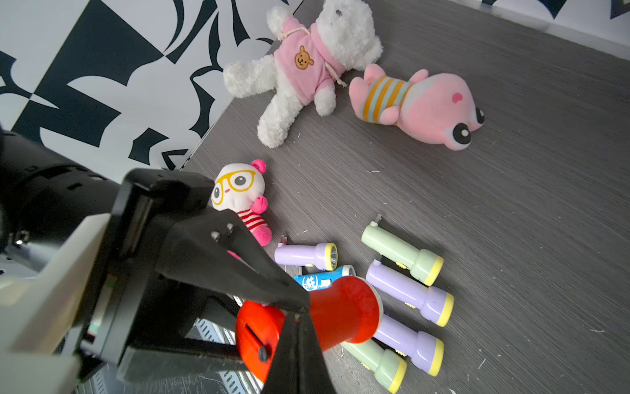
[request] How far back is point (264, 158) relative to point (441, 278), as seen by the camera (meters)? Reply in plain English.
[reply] The depth gap between point (441, 278) and the farther point (264, 158) is 0.183 metres.
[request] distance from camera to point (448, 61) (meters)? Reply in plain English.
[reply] From the lens, point (448, 61) is about 0.409 metres away.
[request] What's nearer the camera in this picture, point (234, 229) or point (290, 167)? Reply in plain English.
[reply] Of point (234, 229) and point (290, 167), nearest the camera position is point (234, 229).
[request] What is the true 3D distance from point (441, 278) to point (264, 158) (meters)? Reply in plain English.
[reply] The distance of point (441, 278) from point (264, 158) is about 0.418 metres.
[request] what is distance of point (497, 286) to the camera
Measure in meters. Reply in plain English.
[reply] In this image, the depth of point (497, 286) is roughly 0.321 metres.
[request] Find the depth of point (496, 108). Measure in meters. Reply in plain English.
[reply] The distance from the camera to point (496, 108) is 0.365 metres.
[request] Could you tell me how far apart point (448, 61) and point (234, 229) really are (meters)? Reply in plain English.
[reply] A straight line from point (448, 61) to point (234, 229) would be 0.487 metres long.
